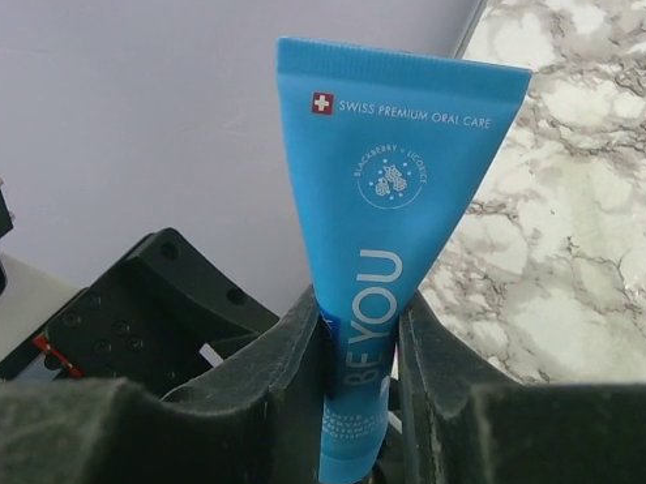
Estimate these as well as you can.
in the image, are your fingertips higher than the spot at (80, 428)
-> yes
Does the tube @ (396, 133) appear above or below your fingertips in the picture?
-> above
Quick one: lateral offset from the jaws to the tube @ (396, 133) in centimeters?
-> right: 0.8 centimetres
